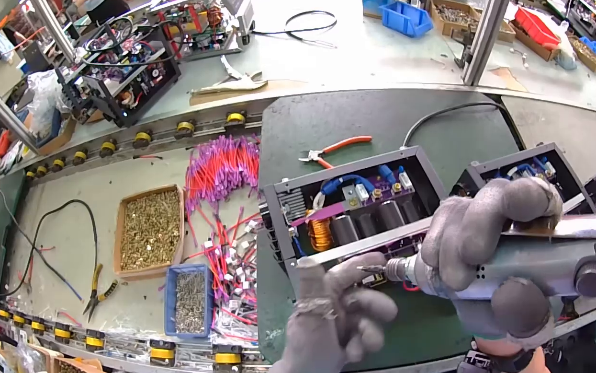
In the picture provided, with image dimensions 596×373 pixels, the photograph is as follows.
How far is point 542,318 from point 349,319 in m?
0.197

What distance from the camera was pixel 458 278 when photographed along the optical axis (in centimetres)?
13.5

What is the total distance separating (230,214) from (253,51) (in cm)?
51.4

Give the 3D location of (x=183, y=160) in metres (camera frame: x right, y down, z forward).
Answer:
(-0.339, -0.081, 0.821)

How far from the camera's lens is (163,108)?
0.762 metres

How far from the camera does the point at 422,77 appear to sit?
68.6 cm

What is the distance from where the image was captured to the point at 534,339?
102 millimetres

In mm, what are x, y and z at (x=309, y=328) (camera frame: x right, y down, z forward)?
(8, 117, 224)

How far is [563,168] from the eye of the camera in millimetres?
358

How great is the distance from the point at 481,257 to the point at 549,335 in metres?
0.067

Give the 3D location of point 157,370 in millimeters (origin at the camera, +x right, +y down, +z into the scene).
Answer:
(-273, 327, 420)

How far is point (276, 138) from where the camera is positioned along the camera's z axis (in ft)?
2.060

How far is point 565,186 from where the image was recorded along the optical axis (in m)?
0.356

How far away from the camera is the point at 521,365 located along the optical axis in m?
0.179

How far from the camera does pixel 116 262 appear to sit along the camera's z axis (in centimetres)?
59.1

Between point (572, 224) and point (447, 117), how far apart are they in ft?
1.887
